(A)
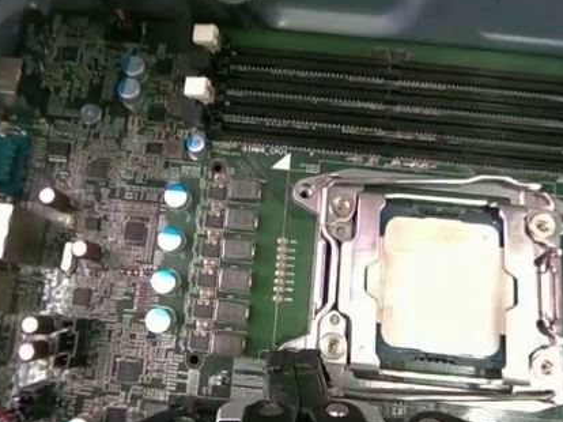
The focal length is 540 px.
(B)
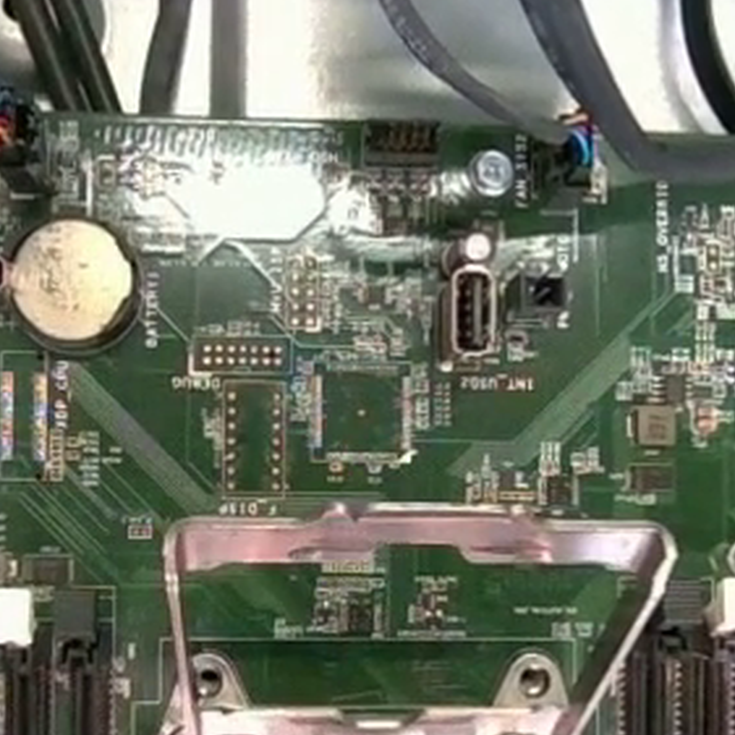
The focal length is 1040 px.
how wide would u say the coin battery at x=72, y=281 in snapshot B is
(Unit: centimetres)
2.1
